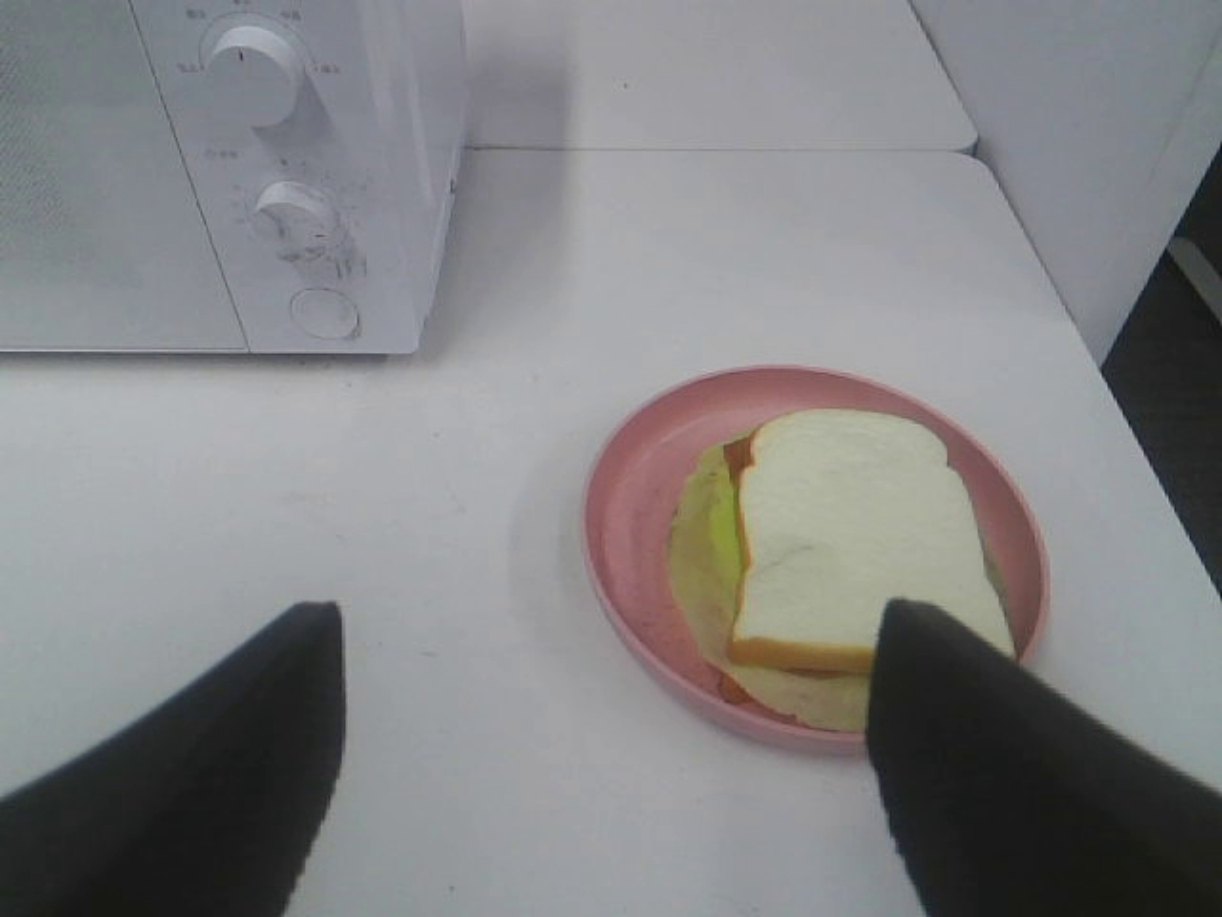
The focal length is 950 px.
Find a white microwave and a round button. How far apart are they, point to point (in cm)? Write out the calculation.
White microwave: at (226, 170), depth ≈ 44.5 cm
Round button: at (325, 314), depth ≈ 50.9 cm
Gap across the image ≈ 6.4 cm
Depth gap = 50.9 - 44.5 = 6.4 cm
Distance = √(gap across the image² + depth gap²) = √(6.4² + 6.4²) = 9.1 cm
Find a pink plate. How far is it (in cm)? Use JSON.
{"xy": [642, 467], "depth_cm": 48.2}
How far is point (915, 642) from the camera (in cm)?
10.6
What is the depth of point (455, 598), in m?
0.44
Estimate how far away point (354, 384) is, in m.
0.54
